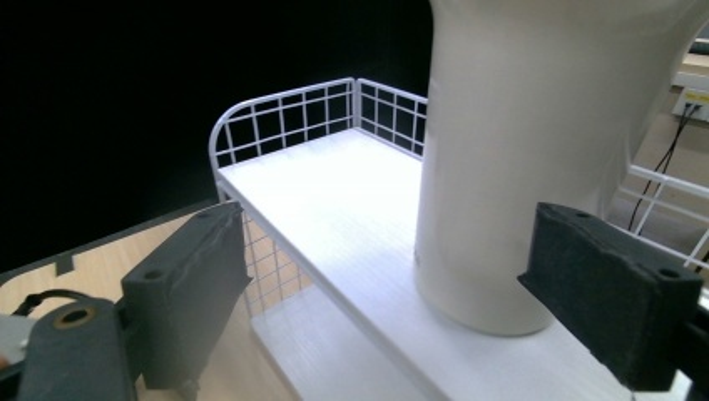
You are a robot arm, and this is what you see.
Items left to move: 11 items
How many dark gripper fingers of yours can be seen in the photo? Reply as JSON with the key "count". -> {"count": 2}
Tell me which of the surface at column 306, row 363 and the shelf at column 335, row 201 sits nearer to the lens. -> shelf at column 335, row 201
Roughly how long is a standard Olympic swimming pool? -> 50 metres
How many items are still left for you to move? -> 11 items
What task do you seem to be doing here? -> Picking up or placing an object on a rack
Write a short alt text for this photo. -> Pale cylindrical object on a white wire-railed rack
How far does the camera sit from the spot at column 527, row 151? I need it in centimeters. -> 12.5
